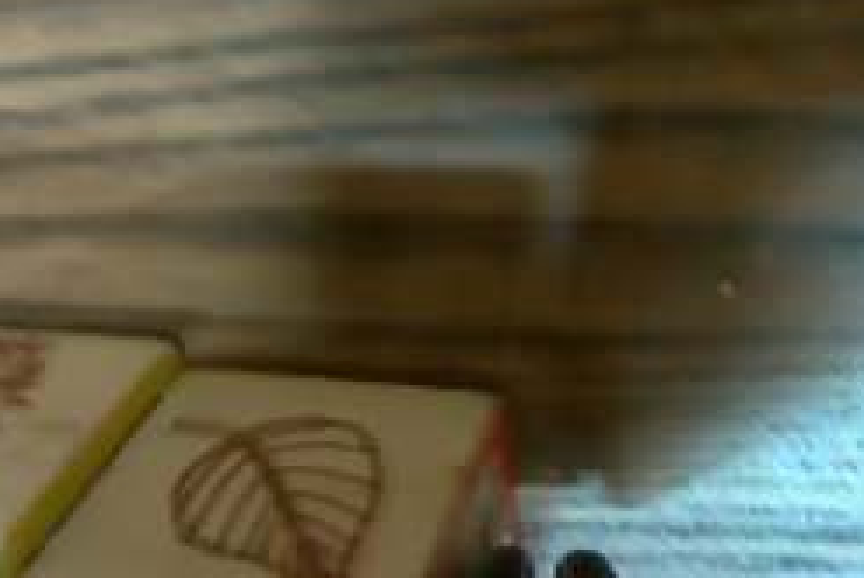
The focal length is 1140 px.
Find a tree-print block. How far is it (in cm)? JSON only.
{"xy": [274, 502], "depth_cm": 8.8}
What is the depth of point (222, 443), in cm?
9.4
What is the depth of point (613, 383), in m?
0.097
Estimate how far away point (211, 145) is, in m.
0.094
